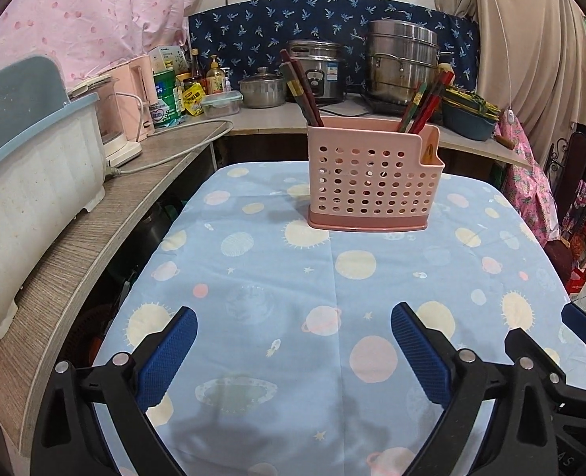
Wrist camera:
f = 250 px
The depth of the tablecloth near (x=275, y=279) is 28 cm.
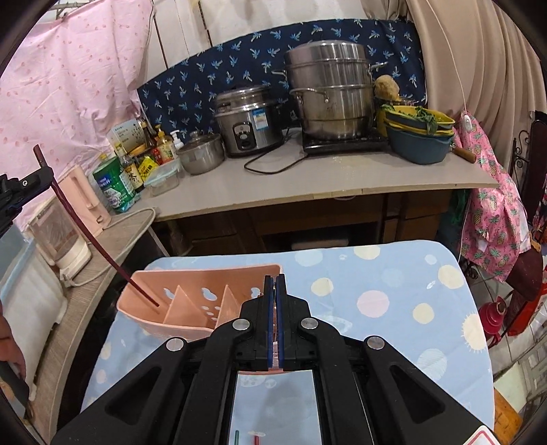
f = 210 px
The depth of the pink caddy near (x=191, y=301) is 23 cm.
